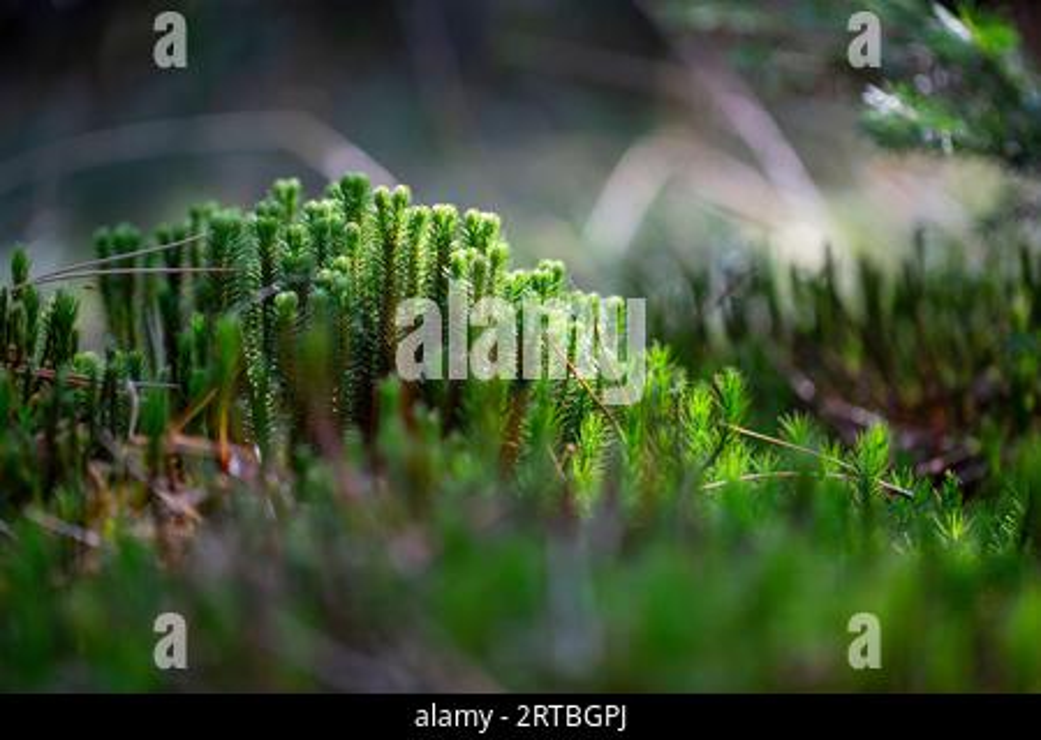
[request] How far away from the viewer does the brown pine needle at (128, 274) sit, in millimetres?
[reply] 623
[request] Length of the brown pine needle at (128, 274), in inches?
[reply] 2.6
